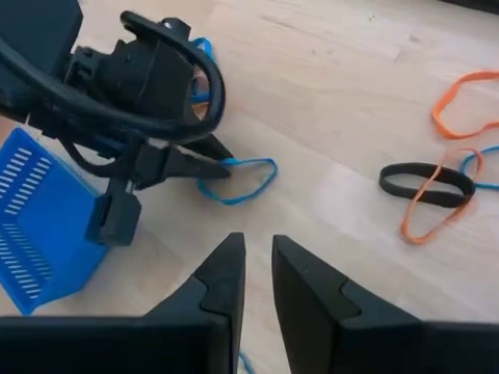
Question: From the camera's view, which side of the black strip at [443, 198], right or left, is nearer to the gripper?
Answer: left

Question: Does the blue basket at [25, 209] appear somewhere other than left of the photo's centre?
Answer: no

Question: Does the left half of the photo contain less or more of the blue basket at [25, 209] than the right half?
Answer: more

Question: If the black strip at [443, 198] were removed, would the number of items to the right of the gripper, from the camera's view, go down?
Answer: yes

